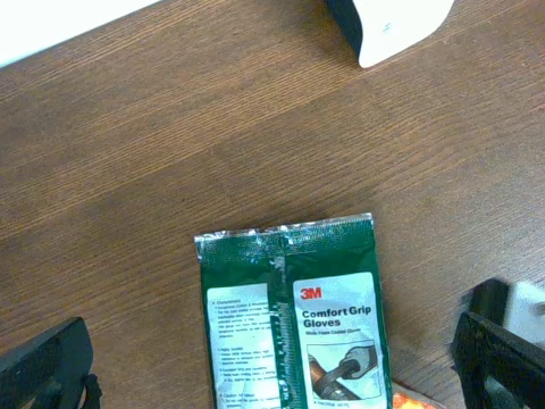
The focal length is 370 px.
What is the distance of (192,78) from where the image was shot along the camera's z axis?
13.05 inches

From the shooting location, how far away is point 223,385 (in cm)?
28.0

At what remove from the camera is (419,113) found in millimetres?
325

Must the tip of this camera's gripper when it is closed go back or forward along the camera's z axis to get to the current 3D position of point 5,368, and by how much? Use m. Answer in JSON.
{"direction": "back", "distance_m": 0.029}

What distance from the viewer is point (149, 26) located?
339mm

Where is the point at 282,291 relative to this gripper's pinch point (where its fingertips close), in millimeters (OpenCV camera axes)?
(8, 33, 188)

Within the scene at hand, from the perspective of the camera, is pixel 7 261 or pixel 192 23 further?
pixel 192 23

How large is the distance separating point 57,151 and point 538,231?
42.1 centimetres

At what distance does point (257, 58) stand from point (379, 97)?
11.6 cm

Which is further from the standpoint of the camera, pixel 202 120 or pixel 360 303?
pixel 202 120

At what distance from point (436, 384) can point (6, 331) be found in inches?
13.88

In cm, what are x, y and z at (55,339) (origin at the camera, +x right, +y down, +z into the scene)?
(-4.7, 2.9, 8.0)

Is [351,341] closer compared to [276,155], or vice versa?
[351,341]

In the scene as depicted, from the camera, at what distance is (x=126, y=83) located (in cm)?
33.1

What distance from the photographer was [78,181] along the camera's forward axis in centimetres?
31.9

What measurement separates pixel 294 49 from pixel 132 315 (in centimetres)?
27.0

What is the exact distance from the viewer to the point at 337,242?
281 millimetres

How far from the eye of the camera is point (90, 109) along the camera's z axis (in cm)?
32.8

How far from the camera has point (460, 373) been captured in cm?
9.0

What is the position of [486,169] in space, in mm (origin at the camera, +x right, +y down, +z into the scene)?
(186, -30, 317)

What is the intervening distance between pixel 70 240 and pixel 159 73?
16.5 centimetres

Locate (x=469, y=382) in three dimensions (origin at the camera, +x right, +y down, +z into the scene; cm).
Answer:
(4.7, 4.2, 8.6)

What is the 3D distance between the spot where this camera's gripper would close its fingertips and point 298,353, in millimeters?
196

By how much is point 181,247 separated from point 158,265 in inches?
0.94

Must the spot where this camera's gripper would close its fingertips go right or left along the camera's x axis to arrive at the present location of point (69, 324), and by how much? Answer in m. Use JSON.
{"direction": "left", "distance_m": 0.047}
